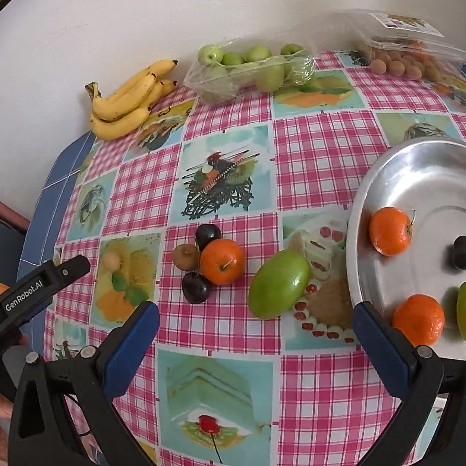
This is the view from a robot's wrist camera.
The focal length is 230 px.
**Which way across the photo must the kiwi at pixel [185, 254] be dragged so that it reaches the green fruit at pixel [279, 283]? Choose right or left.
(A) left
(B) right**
(B) right

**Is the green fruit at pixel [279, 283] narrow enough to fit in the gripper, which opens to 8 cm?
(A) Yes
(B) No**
(A) Yes

